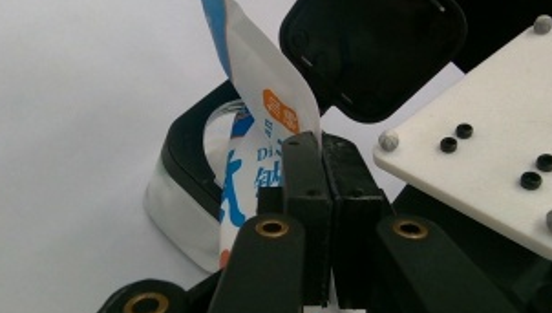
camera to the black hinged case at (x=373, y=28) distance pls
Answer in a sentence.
The black hinged case at (x=373, y=28) is at a depth of 0.189m.
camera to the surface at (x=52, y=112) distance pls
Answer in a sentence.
The surface at (x=52, y=112) is at a depth of 0.240m.
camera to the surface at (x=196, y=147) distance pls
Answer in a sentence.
The surface at (x=196, y=147) is at a depth of 0.176m.
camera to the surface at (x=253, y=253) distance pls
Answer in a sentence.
The surface at (x=253, y=253) is at a depth of 0.067m.
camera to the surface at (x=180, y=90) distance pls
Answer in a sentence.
The surface at (x=180, y=90) is at a depth of 0.286m.
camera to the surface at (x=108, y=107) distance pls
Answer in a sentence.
The surface at (x=108, y=107) is at a depth of 0.257m.
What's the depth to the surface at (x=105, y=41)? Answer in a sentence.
From the viewpoint of this photo, the surface at (x=105, y=41) is 0.279m away.
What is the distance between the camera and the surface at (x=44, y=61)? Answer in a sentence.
The distance between the camera and the surface at (x=44, y=61) comes out to 0.253m.
